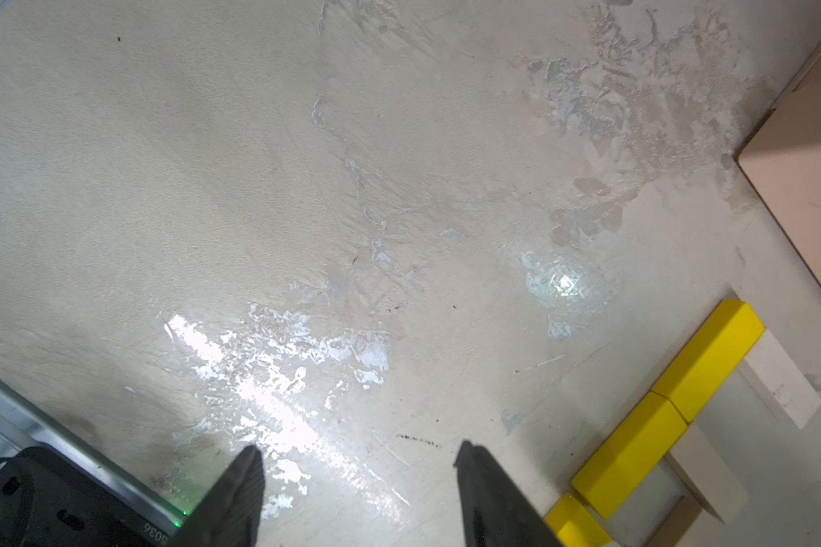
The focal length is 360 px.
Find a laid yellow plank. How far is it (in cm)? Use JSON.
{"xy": [731, 330], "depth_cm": 26.3}
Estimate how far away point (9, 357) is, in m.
0.193
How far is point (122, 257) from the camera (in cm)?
19.9
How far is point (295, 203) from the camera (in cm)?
21.5
